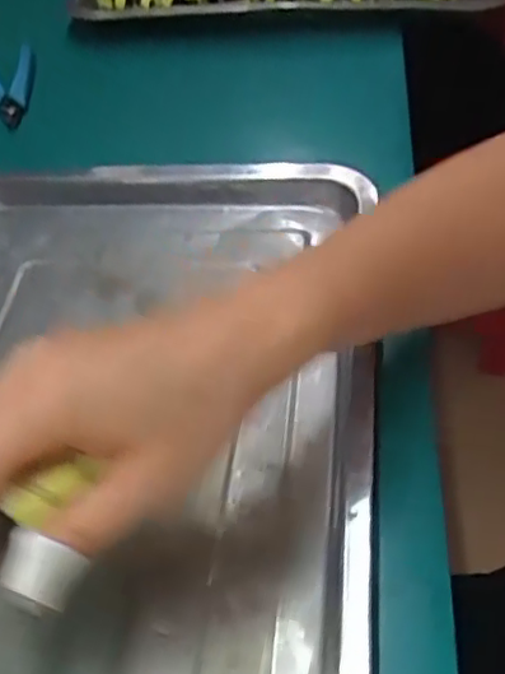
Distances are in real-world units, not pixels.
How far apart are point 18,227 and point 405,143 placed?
0.390m

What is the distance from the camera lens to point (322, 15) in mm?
595

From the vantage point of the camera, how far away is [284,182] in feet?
1.515

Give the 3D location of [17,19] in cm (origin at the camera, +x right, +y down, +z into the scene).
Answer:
(-35.1, -47.0, 109.5)

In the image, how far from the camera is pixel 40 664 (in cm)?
28.4

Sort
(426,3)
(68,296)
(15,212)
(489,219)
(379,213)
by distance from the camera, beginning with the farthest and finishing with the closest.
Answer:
(426,3) > (15,212) > (68,296) > (489,219) > (379,213)

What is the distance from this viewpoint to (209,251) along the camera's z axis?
0.449m

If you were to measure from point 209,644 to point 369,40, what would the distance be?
1.656ft

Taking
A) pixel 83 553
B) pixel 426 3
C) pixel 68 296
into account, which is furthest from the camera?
pixel 426 3

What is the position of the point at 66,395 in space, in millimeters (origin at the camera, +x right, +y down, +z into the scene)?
(-59, 19, 223)

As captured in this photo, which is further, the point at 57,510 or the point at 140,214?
the point at 140,214

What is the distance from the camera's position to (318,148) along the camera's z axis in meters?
0.761

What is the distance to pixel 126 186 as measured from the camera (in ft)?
1.578

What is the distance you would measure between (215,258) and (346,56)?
27.8 centimetres

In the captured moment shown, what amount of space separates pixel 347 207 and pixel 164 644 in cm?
28.1

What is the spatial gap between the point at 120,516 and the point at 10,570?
37mm

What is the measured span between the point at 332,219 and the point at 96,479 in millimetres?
270

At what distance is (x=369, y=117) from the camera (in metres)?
0.685

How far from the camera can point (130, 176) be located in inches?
18.88

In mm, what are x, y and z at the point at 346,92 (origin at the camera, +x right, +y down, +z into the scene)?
(86, -221, 665)

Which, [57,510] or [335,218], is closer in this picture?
[57,510]

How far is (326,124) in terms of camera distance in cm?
72.0

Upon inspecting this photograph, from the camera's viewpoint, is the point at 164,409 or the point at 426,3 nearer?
the point at 164,409
